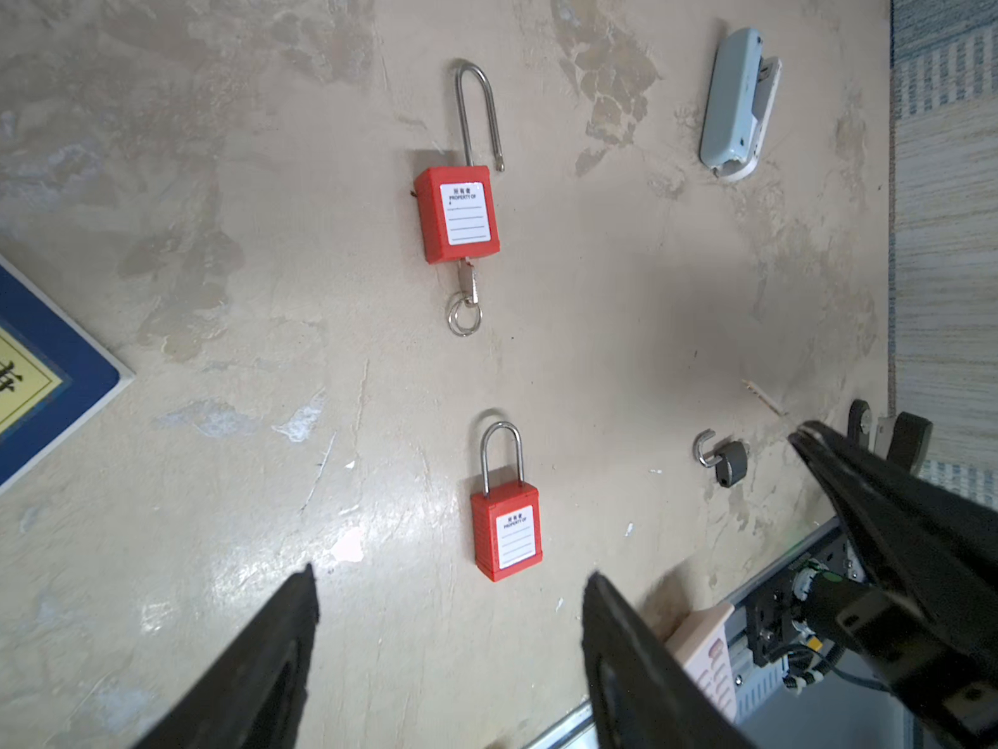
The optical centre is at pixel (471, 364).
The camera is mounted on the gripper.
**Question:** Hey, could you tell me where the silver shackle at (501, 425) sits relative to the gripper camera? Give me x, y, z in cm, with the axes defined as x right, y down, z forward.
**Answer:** (3.3, 4.1, 27.2)

